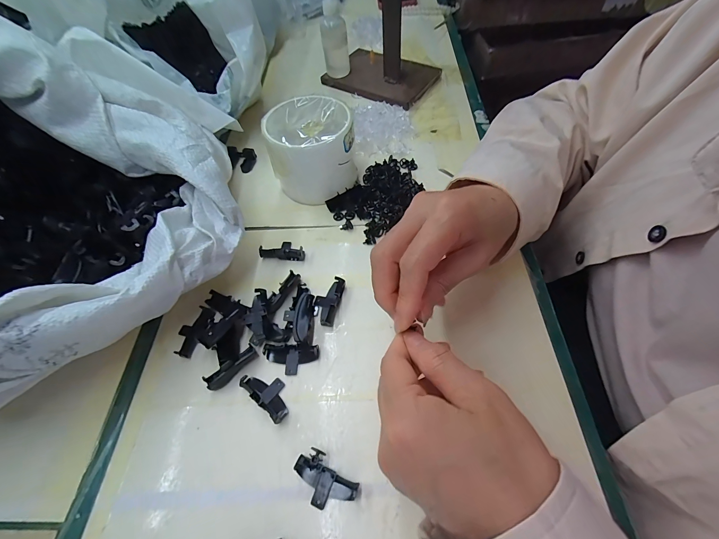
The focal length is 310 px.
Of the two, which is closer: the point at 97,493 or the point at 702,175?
the point at 702,175

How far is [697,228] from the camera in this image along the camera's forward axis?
0.175m

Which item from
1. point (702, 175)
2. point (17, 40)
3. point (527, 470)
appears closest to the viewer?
point (527, 470)

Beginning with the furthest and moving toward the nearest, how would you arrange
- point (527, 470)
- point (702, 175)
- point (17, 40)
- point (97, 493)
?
point (17, 40) → point (97, 493) → point (702, 175) → point (527, 470)

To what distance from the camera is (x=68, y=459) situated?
21.4 centimetres

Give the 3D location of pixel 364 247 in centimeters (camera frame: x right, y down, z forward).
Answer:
(0.5, -2.1, 29.5)

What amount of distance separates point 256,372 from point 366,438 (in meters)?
0.096

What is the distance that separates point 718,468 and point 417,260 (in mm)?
171

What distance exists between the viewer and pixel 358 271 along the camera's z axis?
280 millimetres

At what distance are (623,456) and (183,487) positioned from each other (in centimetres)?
28.0

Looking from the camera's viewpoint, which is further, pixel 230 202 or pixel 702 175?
pixel 230 202

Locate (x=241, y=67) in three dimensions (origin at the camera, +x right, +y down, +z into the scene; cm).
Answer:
(-13.4, -22.9, 34.6)

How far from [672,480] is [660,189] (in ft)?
0.581

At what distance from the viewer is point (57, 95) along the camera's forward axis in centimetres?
23.7

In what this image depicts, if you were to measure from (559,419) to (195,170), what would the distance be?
329mm

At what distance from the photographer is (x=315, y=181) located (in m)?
0.306

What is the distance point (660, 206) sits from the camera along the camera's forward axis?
0.669ft

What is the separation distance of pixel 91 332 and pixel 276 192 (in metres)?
0.211

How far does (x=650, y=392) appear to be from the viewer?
0.622 ft

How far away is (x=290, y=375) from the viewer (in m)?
0.234

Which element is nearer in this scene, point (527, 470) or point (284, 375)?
point (527, 470)

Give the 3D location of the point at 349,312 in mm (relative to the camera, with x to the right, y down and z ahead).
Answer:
(-9, 36, 260)

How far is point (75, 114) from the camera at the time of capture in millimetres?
248
